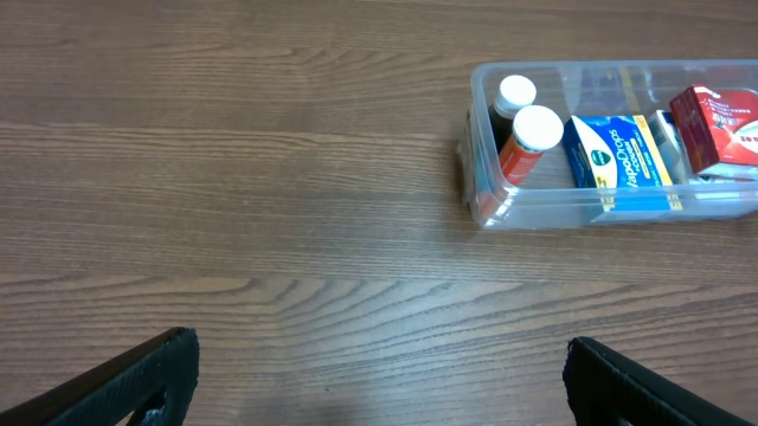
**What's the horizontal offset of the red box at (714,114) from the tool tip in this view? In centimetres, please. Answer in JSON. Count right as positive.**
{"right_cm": 31.0}

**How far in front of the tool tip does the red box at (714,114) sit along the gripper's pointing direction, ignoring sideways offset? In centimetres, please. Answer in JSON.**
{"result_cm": 28.8}

